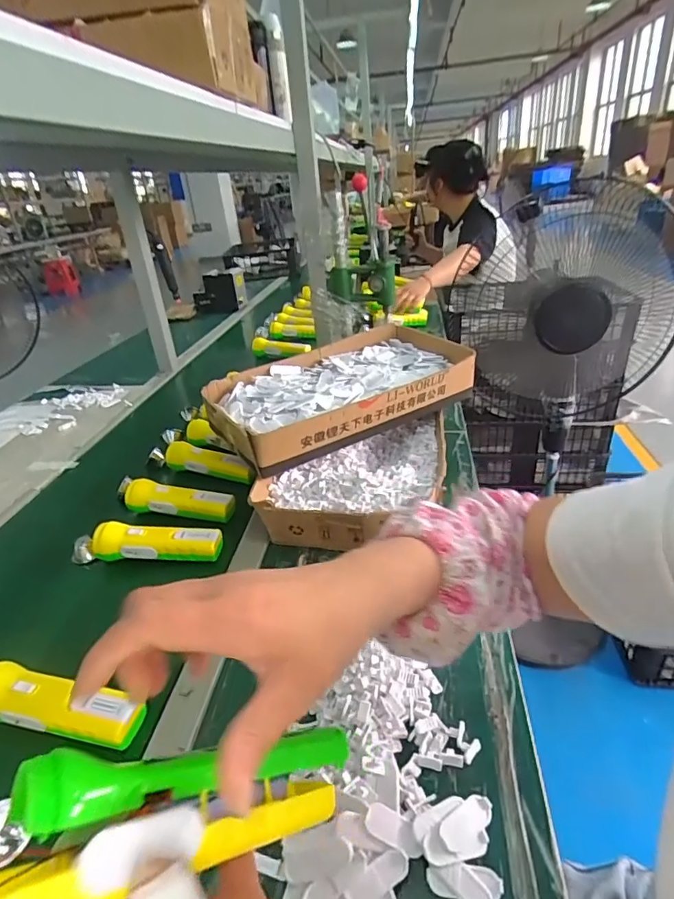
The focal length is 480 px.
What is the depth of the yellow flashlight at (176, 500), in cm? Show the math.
Endpoints: (118, 493), (235, 507)
True size ≈ 18.4 cm
Apparent size = √((235 - 118)² + (507 - 493)²) = 118 px
Depth = focal length · true size / apparent size = 480 · 18.4 / 118 = 74.8 cm
